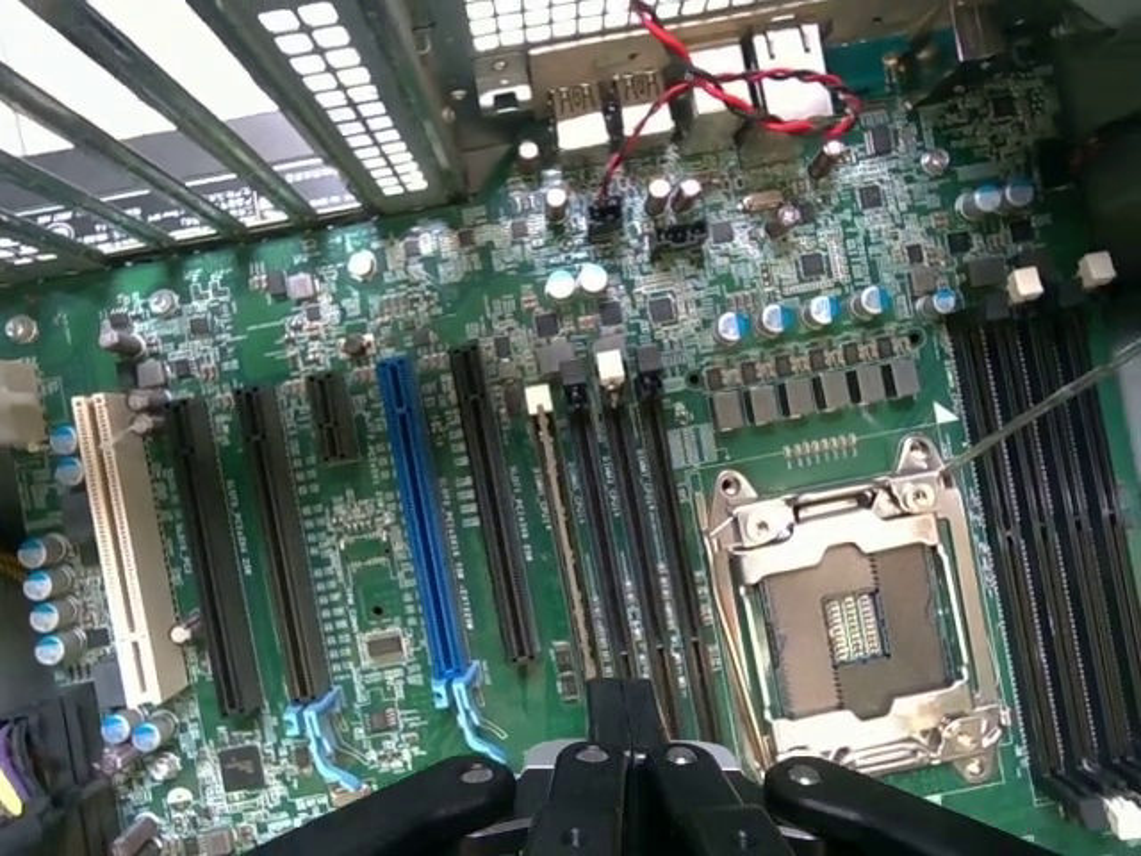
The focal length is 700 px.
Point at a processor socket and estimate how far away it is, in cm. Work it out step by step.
Position in the image: (854, 616)
Edges: (732, 649), (980, 602)
Apparent size = sqrt((980 - 732)^2 + (649 - 602)^2) = 252 px
Actual size ≈ 7.5 cm
Depth = focal length * actual size / apparent size = 700 * 7.5 / 252 = 20.8 cm
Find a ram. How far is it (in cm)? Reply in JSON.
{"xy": [566, 537], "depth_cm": 20.3}
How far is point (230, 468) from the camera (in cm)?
20.3
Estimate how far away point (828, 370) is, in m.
0.21
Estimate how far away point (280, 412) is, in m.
0.20
